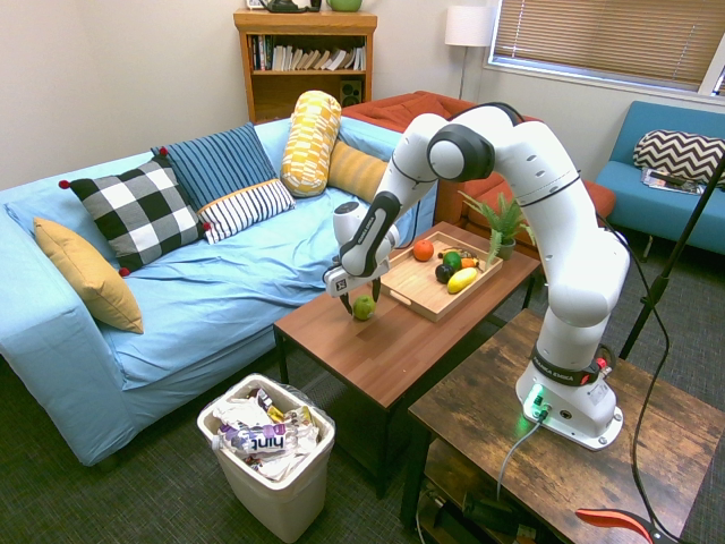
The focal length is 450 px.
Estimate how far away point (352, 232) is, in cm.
115.7
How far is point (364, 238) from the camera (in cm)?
103.1
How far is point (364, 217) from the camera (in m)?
1.14
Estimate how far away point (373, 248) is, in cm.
103.5
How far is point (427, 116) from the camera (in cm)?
88.2
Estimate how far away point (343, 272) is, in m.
1.24
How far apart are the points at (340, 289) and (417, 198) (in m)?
0.40
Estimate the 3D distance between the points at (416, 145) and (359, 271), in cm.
33.3
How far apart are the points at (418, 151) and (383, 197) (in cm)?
12.6
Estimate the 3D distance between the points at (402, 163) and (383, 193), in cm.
7.6
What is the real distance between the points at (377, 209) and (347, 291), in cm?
37.2
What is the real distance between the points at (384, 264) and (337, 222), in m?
0.22
